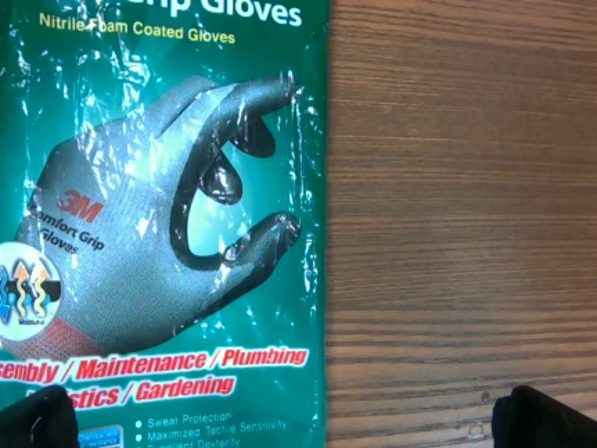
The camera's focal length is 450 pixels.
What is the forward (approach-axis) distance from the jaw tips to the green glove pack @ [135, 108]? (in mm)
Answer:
88
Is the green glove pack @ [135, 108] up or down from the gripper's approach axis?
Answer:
up
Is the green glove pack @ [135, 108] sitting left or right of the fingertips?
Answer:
left
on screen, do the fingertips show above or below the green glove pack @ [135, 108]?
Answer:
below
